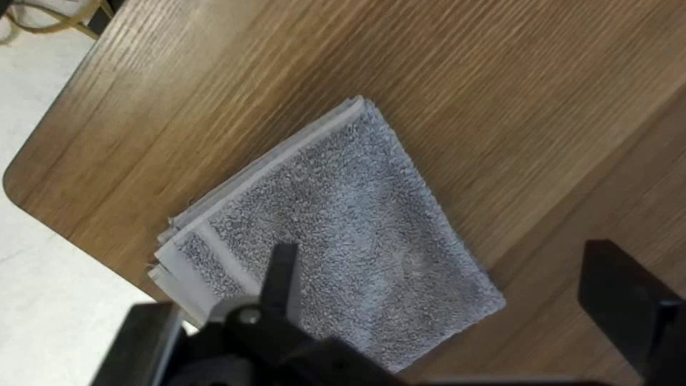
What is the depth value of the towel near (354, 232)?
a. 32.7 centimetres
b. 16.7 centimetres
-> a
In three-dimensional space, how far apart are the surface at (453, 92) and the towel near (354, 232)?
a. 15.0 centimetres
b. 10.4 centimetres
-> b
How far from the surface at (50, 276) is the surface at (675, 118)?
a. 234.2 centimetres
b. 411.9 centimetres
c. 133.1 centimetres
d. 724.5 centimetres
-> c
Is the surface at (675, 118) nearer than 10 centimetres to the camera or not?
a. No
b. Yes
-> a
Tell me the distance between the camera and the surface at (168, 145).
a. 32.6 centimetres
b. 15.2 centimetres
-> a
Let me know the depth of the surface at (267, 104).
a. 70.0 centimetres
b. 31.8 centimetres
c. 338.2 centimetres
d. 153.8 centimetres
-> b
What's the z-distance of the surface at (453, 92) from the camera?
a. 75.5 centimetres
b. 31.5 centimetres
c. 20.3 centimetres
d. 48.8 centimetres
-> b
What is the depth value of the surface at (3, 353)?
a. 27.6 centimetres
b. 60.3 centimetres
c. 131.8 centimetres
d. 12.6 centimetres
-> c
